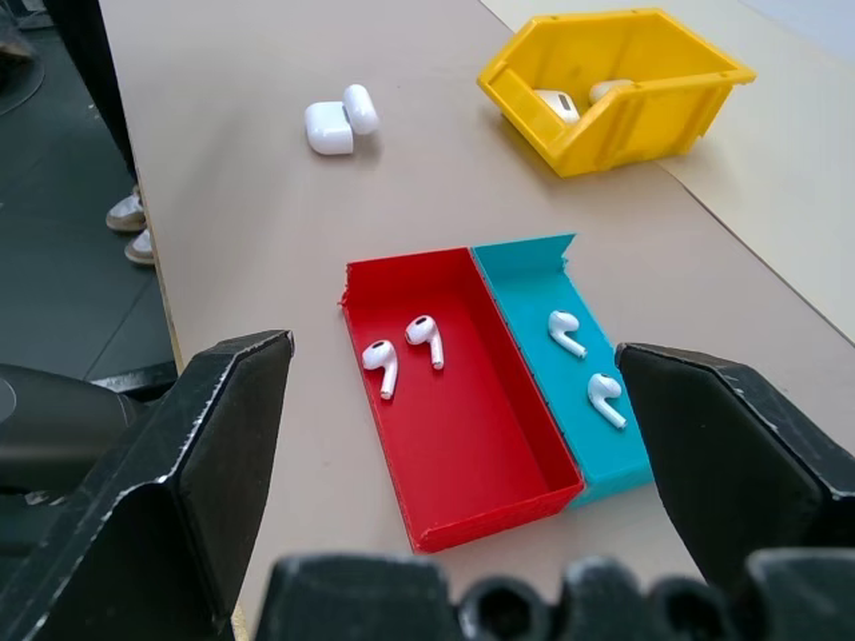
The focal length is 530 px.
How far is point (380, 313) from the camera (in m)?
0.311
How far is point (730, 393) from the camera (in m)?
0.070
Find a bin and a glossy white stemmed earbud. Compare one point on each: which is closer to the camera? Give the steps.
Bin: at (648, 119), depth ~ 41.5 cm
Glossy white stemmed earbud: at (378, 354), depth ~ 28.0 cm
Depths: 28.0 < 41.5
Closer: glossy white stemmed earbud
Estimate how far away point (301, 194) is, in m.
0.374
